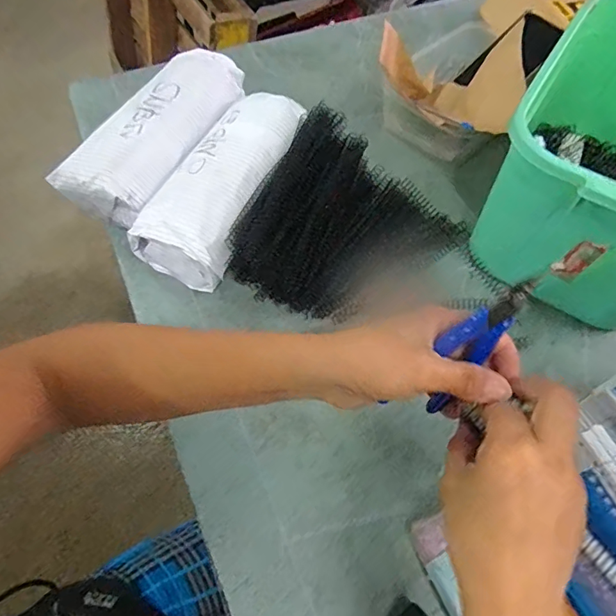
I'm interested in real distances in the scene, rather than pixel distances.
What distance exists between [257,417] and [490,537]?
0.898ft

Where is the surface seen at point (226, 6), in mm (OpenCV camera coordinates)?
(-211, -784, 1229)

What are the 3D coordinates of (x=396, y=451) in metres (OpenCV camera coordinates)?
(0.085, 0.138, 0.454)

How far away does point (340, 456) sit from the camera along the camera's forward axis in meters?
0.446

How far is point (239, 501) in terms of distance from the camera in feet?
1.401

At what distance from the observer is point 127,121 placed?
1.802ft

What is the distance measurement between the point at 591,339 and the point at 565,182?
0.205m

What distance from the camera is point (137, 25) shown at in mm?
2286

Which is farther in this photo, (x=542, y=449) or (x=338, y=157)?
(x=338, y=157)

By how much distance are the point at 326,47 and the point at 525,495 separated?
79.4 centimetres

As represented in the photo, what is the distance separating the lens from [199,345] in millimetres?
324

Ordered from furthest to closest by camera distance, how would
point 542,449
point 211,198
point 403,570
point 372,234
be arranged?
1. point 372,234
2. point 211,198
3. point 403,570
4. point 542,449

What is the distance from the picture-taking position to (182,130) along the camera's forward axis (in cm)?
56.2

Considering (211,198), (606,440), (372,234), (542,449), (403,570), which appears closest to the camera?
(542,449)

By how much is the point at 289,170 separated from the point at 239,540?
37.5cm

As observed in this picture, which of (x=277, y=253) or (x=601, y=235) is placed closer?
(x=601, y=235)

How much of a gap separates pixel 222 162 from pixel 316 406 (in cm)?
28.4

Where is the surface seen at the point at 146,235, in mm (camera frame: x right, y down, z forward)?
(-166, -74, 488)

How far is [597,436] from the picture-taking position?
0.934 ft

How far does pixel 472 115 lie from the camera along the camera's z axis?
0.597m

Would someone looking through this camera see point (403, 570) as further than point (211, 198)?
No

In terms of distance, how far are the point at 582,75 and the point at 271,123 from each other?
1.393 feet

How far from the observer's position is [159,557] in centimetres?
54.2
